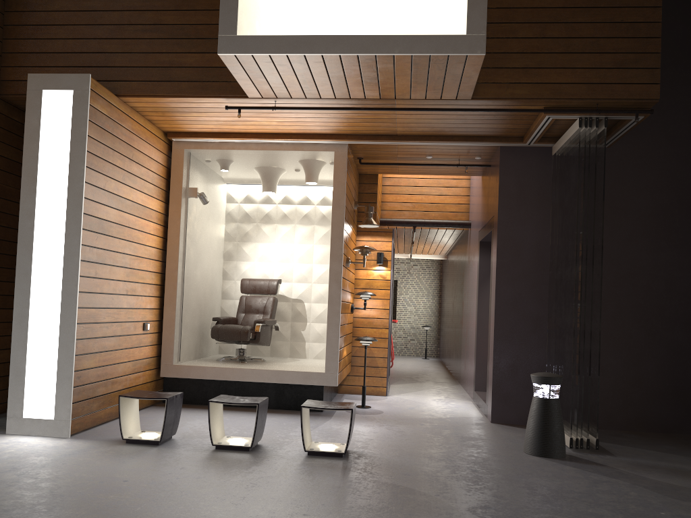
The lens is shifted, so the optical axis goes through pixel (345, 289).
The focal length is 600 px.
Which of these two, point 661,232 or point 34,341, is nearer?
point 34,341

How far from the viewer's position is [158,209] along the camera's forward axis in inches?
260

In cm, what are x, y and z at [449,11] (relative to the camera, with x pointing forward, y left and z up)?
(610, -106, 284)

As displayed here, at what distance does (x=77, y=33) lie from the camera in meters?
5.64

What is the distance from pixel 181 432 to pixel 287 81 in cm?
322

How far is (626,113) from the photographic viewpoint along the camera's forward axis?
17.4 ft

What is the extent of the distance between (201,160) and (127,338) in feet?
8.17

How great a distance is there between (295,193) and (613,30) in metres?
4.50

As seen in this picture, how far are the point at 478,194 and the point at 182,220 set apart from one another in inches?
161

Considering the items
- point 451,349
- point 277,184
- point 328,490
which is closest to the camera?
point 328,490

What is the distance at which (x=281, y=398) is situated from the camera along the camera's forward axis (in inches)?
267

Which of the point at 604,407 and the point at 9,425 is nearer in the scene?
the point at 9,425

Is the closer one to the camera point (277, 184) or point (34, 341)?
point (34, 341)

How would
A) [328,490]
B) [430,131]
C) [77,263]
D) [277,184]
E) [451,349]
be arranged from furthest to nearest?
[451,349], [277,184], [430,131], [77,263], [328,490]

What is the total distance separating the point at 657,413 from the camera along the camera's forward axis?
6.35m

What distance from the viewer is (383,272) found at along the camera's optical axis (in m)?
8.27

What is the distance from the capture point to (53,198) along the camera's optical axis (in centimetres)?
509

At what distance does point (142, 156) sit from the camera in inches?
242

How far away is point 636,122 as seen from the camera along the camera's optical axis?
5.21m

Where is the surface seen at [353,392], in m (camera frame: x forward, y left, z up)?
(8.24, -0.12, -1.44)

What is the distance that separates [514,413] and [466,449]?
1530 millimetres

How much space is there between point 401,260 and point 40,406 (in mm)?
11894

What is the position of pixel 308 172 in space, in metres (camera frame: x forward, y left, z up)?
(7.13, 0.44, 1.39)
